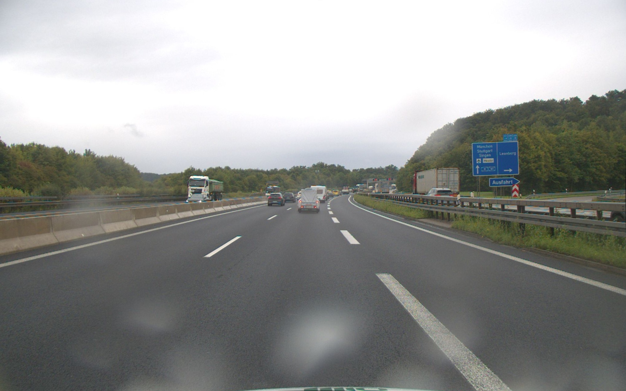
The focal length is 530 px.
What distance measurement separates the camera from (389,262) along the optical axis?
470 inches

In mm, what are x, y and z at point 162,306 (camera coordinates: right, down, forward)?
(-2113, 1482, 7143)

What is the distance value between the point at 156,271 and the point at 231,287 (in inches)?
93.0

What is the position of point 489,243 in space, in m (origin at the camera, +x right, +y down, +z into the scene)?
(5.41, 1.56, 16.67)

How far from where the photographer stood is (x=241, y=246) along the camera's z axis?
15348mm

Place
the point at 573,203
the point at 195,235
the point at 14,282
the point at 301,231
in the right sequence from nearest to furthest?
the point at 14,282 < the point at 573,203 < the point at 195,235 < the point at 301,231

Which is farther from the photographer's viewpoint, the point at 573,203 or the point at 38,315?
the point at 573,203

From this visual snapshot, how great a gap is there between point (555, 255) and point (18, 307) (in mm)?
12219

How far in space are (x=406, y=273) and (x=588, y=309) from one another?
3.64 m

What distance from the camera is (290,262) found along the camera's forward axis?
38.7ft

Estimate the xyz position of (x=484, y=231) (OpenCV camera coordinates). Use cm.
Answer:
(612, 136, 1936)

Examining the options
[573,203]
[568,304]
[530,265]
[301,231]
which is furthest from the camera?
[301,231]

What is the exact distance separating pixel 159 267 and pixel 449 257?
22.2 feet

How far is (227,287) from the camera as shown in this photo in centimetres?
864

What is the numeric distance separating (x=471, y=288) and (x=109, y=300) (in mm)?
5611

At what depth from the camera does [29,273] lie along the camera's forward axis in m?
9.96

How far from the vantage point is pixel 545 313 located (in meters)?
6.87

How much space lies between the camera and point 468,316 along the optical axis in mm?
6629

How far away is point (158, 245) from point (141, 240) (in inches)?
66.4

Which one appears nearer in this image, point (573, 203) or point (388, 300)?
point (388, 300)

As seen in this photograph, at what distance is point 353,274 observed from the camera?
393 inches

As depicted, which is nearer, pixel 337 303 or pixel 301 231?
pixel 337 303

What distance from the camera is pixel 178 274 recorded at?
33.2ft
